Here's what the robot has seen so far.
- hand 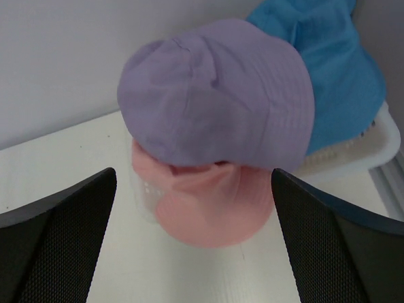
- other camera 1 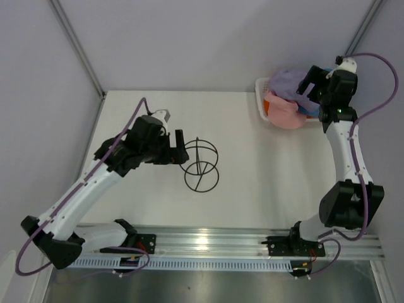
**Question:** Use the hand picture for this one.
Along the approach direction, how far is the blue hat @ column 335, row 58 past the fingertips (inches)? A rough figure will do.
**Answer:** approximately 6in

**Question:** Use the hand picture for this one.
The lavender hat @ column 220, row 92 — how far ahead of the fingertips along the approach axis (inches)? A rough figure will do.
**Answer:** approximately 4in

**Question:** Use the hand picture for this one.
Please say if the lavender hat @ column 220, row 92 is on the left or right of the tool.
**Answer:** right

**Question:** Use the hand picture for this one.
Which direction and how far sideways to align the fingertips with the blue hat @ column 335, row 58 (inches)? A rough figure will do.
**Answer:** 5in right

